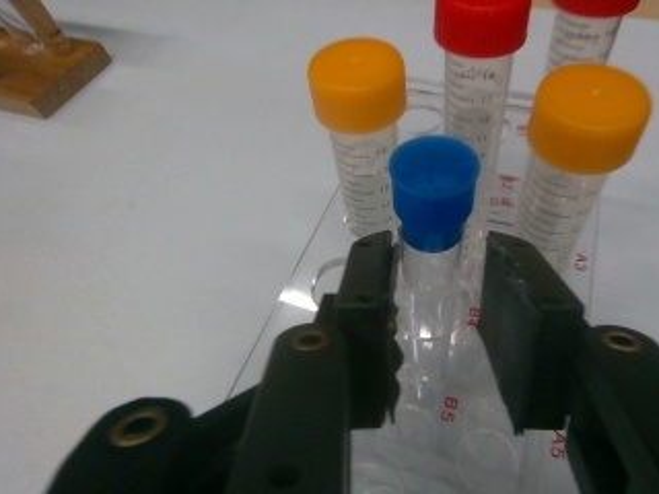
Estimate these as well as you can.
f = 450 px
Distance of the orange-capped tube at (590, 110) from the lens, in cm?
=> I'd estimate 7.9 centimeters.
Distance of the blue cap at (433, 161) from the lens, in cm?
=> I'd estimate 6.8 centimeters.
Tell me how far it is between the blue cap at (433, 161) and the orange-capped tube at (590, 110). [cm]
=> It comes to 3.2 centimeters.
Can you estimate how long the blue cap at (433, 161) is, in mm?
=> I'd guess 19 millimeters.
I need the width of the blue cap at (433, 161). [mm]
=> Best guess: 12 millimeters.
